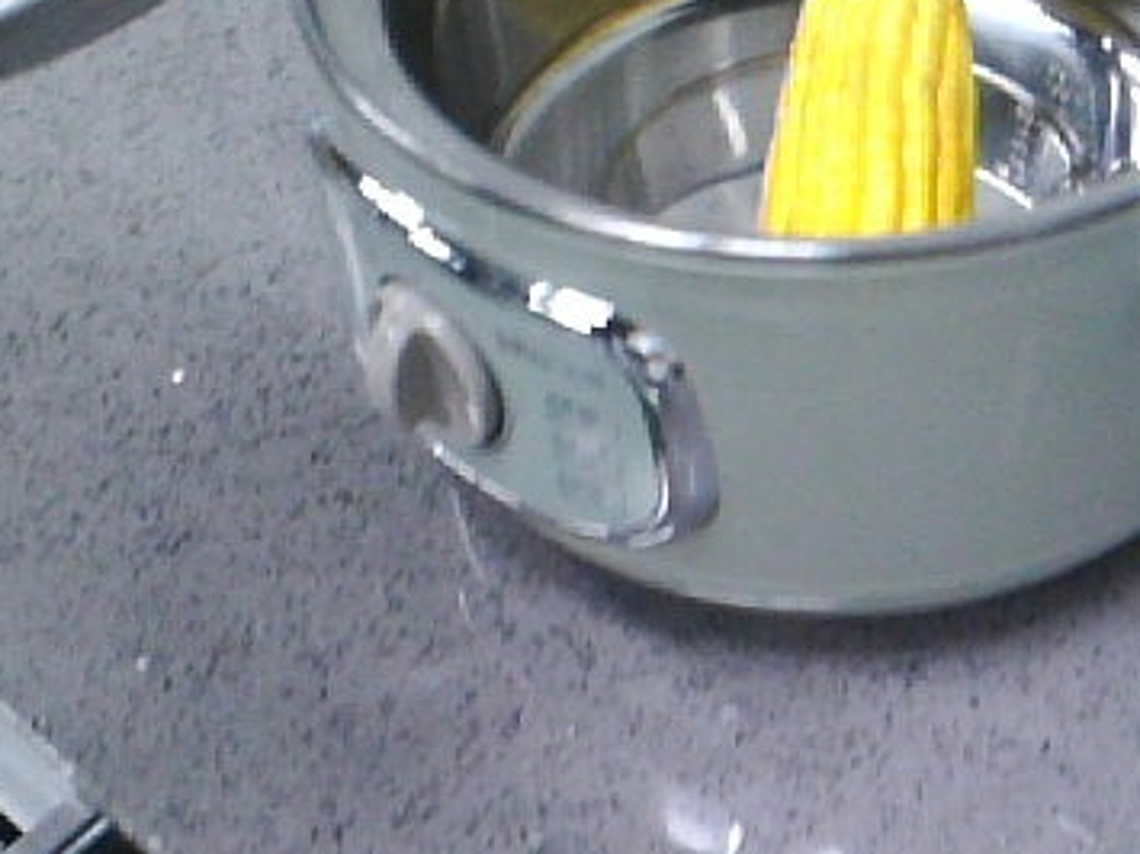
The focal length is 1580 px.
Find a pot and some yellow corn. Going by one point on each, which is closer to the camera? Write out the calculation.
Pot: at (746, 418), depth ≈ 31.0 cm
Yellow corn: at (875, 146), depth ≈ 35.9 cm
Compare the depths: 31.0 < 35.9
Closer: pot
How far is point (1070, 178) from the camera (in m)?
0.419
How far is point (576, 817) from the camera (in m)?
0.367
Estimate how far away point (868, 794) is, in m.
0.368
